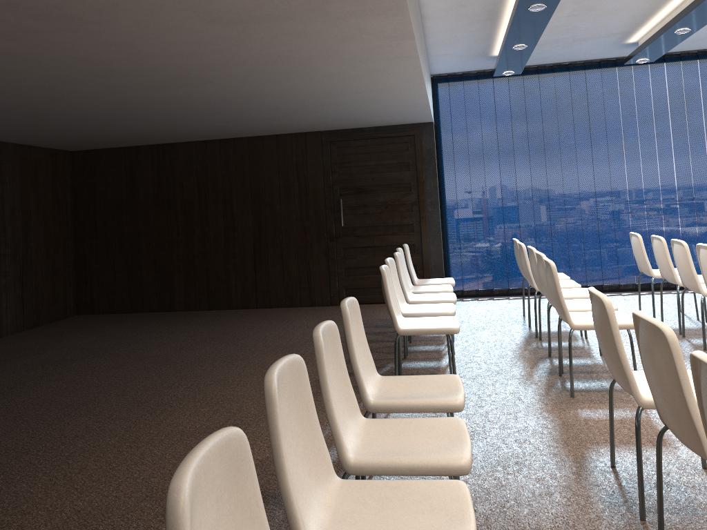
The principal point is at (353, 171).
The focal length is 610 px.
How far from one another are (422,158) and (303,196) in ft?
5.74

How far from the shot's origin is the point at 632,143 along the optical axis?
812 centimetres

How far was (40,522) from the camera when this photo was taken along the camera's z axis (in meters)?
2.74

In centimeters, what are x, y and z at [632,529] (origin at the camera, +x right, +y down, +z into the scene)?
(110, 142, 239)

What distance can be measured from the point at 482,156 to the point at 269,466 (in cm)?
597

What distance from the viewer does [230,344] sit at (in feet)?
20.6

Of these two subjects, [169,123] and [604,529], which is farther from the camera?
[169,123]

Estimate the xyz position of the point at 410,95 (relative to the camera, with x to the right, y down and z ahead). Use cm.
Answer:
(59, -78, 624)

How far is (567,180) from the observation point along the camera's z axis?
27.0 feet

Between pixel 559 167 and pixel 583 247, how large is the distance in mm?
1125

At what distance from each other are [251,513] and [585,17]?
6066mm

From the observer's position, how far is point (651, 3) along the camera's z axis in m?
5.89

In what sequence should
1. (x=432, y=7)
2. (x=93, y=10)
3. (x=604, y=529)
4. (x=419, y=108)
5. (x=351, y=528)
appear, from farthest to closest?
(x=419, y=108)
(x=432, y=7)
(x=93, y=10)
(x=604, y=529)
(x=351, y=528)

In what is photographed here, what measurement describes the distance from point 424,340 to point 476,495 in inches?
126

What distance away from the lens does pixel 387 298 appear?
14.0 ft

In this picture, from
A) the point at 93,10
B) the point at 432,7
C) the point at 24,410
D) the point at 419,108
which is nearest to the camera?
the point at 93,10

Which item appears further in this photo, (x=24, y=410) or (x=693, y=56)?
(x=693, y=56)

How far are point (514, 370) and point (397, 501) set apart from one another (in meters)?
3.19

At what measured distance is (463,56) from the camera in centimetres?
758

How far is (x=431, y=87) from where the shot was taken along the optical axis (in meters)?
8.69

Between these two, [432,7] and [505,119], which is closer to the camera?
[432,7]

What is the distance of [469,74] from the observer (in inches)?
335

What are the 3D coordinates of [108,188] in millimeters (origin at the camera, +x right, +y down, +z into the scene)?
(-3652, 246, 9028)
